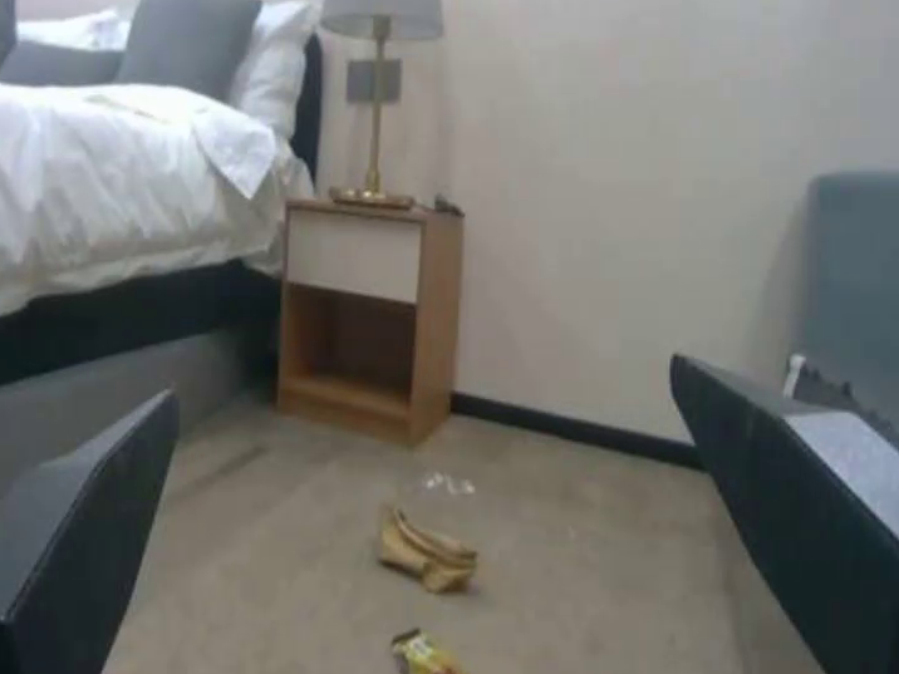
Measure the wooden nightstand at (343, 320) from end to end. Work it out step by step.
Real size ≈ 47.7 cm
Endpoints: (281, 317), (455, 328)
Size in the image = √((455 - 281)² + (328 - 317)²) = 174 px
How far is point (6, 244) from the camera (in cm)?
93.0
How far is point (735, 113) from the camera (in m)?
1.470
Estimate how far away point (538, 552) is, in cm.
113.1
